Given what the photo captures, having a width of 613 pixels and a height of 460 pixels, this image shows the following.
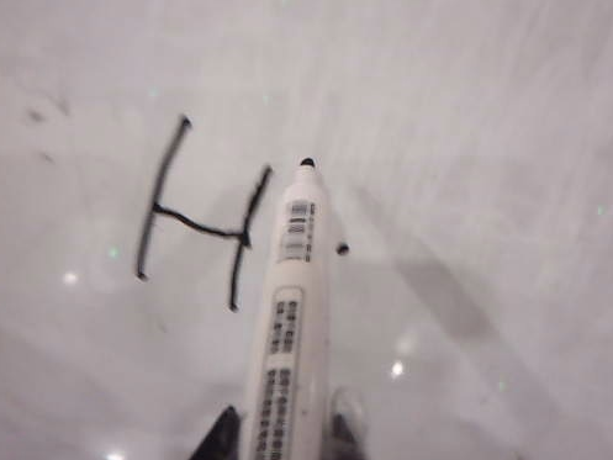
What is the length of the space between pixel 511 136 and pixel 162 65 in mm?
124

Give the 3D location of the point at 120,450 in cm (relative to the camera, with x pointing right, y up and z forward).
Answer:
(-9.0, -10.7, 28.1)

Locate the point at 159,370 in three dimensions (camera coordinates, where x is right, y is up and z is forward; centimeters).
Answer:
(-6.5, -6.3, 25.6)

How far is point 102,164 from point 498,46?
0.154 m

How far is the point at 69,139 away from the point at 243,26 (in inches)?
3.45

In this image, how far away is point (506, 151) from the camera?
18.0 centimetres

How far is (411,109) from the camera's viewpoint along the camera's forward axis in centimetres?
18.4

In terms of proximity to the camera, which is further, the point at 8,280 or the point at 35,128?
the point at 8,280

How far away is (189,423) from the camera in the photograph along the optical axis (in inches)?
10.32

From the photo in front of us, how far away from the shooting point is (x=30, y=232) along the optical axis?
0.249m

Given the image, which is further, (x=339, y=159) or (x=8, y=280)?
(x=8, y=280)

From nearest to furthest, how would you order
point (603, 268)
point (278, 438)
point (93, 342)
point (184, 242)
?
1. point (278, 438)
2. point (603, 268)
3. point (184, 242)
4. point (93, 342)

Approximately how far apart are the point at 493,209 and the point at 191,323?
0.435 ft

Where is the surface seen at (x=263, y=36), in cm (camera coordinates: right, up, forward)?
(-1.5, 6.6, 19.0)

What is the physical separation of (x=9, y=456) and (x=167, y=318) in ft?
0.464

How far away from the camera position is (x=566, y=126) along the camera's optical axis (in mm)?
172

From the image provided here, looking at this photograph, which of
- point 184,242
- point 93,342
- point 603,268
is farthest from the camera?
point 93,342

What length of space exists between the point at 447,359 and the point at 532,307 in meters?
0.038

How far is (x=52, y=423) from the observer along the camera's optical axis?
0.288 m

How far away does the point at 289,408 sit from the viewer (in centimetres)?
9.4

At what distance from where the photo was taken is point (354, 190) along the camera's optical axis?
0.200 metres

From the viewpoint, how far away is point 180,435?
0.266 meters
